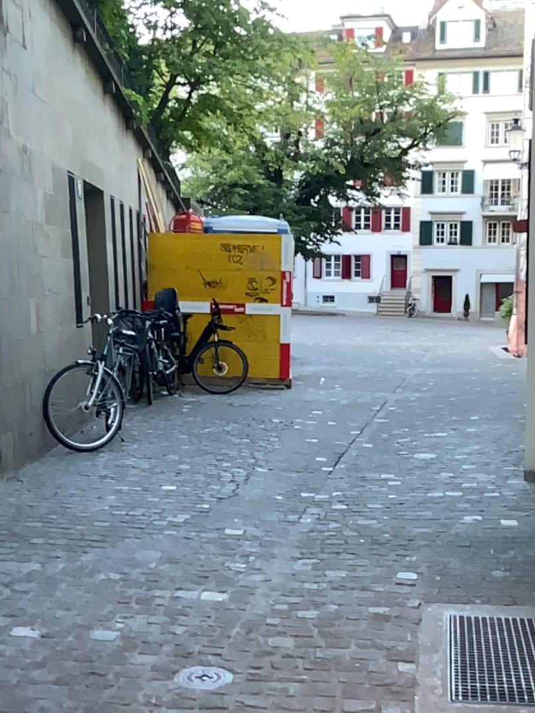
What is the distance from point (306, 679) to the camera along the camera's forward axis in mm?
3540

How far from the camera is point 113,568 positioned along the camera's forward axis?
484 centimetres

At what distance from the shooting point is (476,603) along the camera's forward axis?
4.36 metres

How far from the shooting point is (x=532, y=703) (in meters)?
3.29

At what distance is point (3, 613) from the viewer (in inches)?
163
